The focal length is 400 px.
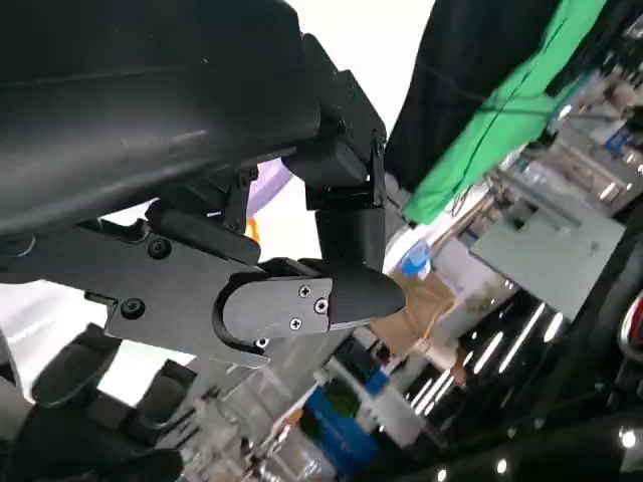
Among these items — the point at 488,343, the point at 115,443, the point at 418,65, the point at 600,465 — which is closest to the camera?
the point at 115,443

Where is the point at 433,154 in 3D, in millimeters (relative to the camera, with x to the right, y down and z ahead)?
(223, -186, 829)

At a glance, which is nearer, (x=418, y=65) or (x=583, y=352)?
(x=418, y=65)

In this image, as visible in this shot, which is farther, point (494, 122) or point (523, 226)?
point (523, 226)

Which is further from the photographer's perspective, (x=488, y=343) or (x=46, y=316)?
(x=488, y=343)

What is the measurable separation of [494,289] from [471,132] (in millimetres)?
5583

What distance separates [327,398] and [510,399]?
7.826 ft

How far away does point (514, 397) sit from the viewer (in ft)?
14.833

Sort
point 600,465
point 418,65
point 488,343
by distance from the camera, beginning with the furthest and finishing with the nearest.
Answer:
point 488,343 > point 600,465 > point 418,65

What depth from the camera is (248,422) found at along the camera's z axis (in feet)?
13.617

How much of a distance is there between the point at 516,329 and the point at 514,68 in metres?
5.124

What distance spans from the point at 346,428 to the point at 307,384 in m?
1.038

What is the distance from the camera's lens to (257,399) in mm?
4158

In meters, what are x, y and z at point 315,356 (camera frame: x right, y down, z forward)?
(-0.135, 1.423, 4.905)

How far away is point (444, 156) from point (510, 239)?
63.4cm

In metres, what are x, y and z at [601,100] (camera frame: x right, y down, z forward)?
(3.899, -2.024, 5.557)

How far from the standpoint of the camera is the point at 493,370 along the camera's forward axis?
5.017 meters

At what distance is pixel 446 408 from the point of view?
542.0 cm

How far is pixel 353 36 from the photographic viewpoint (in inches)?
15.81

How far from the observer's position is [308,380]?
5042 millimetres

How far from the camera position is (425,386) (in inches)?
219.36

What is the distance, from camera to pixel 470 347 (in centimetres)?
563.5

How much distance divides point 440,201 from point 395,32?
0.500 metres
